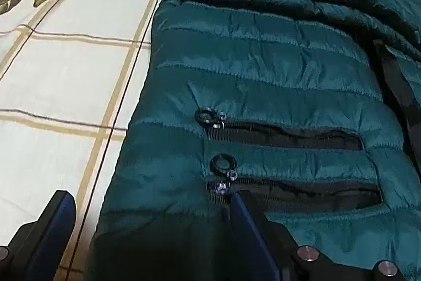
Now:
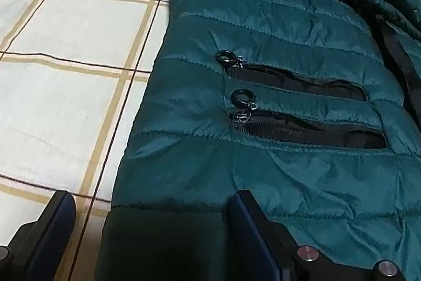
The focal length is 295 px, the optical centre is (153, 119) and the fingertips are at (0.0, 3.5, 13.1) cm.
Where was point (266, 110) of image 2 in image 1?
[248, 176]
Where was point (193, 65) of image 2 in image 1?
[169, 129]
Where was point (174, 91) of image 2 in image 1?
[147, 164]
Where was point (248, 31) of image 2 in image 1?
[233, 79]
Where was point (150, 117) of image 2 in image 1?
[121, 193]
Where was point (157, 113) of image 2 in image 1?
[128, 189]
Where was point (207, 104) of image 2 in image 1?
[183, 176]
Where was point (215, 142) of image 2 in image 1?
[189, 218]
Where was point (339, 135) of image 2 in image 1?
[329, 199]
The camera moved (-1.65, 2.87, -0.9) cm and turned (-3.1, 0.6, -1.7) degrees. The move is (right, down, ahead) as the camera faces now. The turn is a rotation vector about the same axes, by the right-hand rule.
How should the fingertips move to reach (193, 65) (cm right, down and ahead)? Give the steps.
Same point in image 1: (169, 129)
Lens distortion: small
Without the rotation = (169, 129) rotated by (3.1, -0.6, 1.7) degrees = (166, 113)
Shift in y = 113 - 65 = 48 px
Pixels from centre = 113 - 119 = -6 px
Depth = (focal length · move down - pixels from centre · move ahead) / shift = (295 · 2.87 - (-6) · (-0.9)) / 48 = (846.65 - 5.4) / 48 = 841.25 / 48 = 17.5 cm
Right of the camera = (x - centre x) · depth / focal length = (193 - 153) · 17.5 / 295 = 2.4 cm
Down from the camera = (y - centre y) · depth / focal length = (65 - 119) · 17.5 / 295 = -3.2 cm
From the fingertips = (right, down, depth) - fingertips = (2.4, -3.2, 17.5) - (0.0, 3.5, 13.1) = (2.4, -6.7, 4.4) cm
Between the fingers? no
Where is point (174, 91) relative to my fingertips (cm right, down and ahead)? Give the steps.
Same point in image 1: (147, 164)
Lens distortion: small
Without the rotation = (147, 164) rotated by (3.1, -0.6, 1.7) degrees = (143, 148)
Shift in y = 148 - 91 = 57 px
Pixels from centre = 148 - 119 = 29 px
Depth = (focal length · move down - pixels from centre · move ahead) / shift = (295 · 2.87 - 29 · (-0.9)) / 57 = (846.65 - (-26.1)) / 57 = 872.75 / 57 = 15.3 cm
Right of the camera = (x - centre x) · depth / focal length = (174 - 153) · 15.3 / 295 = 1.1 cm
Down from the camera = (y - centre y) · depth / focal length = (91 - 119) · 15.3 / 295 = -1.5 cm
From the fingertips = (right, down, depth) - fingertips = (1.1, -1.5, 15.3) - (0.0, 3.5, 13.1) = (1.1, -5.0, 2.2) cm
Between the fingers? no
